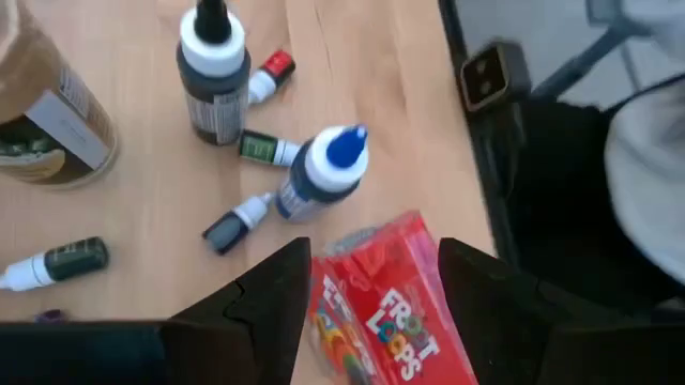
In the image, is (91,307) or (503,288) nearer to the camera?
(503,288)

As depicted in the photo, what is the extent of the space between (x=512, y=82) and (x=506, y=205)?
0.342 ft

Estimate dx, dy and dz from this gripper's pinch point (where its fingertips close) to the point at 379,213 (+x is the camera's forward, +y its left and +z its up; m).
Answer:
(0.155, -0.016, 0.006)

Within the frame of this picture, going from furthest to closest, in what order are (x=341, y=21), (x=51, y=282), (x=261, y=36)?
1. (x=341, y=21)
2. (x=261, y=36)
3. (x=51, y=282)

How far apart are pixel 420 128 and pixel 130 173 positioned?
0.217 m

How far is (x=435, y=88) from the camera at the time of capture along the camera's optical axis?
309 mm

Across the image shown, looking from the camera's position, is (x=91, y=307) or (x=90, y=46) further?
(x=90, y=46)

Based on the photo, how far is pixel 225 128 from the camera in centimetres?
20.9

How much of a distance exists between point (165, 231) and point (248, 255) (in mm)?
53

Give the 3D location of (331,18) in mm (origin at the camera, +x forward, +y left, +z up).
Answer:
(290, 12, 149)

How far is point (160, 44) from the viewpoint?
0.239 metres

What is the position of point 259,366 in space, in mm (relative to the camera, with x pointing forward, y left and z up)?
(64, 16, -32)

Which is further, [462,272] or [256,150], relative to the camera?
[256,150]

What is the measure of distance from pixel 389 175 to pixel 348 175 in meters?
0.123

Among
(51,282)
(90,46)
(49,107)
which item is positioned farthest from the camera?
(90,46)

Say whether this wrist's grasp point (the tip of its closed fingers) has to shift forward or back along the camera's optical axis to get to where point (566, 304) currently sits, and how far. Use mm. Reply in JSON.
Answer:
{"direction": "back", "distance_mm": 47}

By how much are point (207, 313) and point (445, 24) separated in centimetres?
35.0

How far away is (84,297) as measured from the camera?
0.634 feet

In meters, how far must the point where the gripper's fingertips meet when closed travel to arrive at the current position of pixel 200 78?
0.119

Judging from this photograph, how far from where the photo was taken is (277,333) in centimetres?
7.4

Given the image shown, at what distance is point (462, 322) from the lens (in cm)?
9.0

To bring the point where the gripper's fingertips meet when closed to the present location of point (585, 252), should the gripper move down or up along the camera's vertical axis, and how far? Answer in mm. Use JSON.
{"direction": "down", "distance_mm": 80}

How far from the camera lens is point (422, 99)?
30.2 cm

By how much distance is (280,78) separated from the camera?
247 millimetres

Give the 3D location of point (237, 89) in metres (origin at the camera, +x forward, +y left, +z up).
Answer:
(0.172, 0.054, 0.053)

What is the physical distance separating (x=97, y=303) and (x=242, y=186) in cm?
10.6

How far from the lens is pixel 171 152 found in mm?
226
